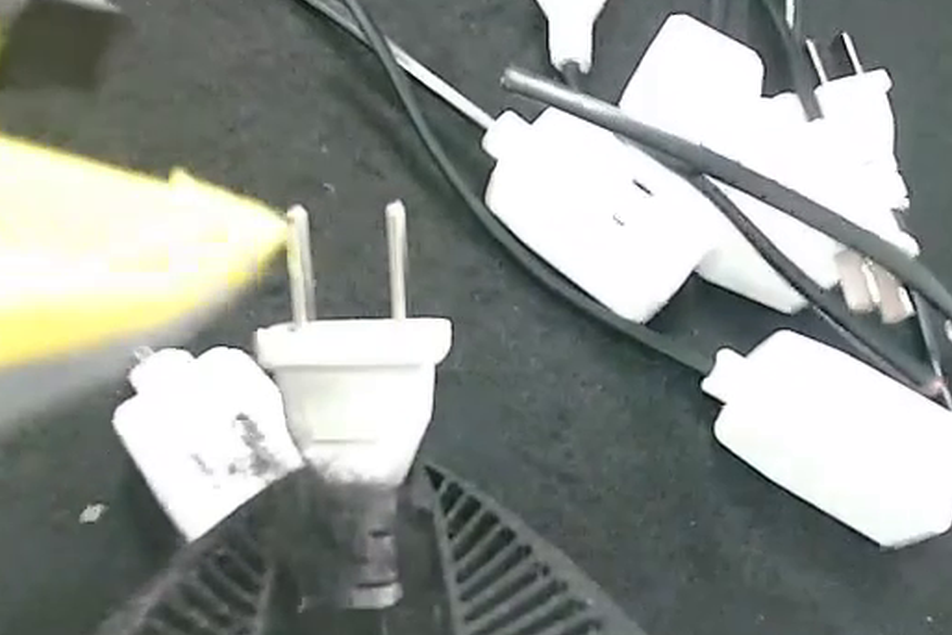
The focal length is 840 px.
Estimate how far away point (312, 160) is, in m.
0.202
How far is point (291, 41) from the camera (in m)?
0.212
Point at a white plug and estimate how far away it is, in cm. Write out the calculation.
Location: (839, 435)
Opposite edges: (802, 497), (873, 369)
Span in the image = √((873 - 802)² + (497 - 369)²) = 146 px
Actual span ≈ 3.3 cm
Depth = focal length × actual span / span in the image = 840 × 3.3 / 146 = 19.0 cm
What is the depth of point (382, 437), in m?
0.118
